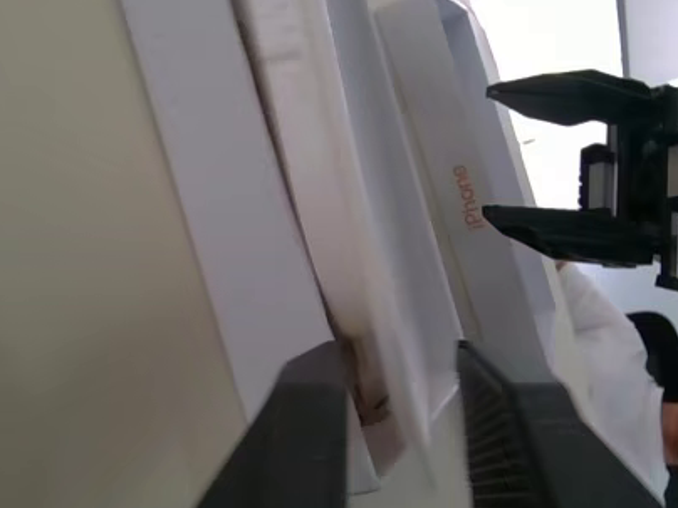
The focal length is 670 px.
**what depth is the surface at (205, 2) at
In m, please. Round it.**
Roughly 0.12 meters

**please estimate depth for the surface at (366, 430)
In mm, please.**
Roughly 117 millimeters

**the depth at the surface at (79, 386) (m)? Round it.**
Roughly 0.09 meters

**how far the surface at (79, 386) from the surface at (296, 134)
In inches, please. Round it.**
Roughly 2 inches

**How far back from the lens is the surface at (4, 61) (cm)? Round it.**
Roughly 10 centimeters

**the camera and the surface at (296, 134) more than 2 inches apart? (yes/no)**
Yes

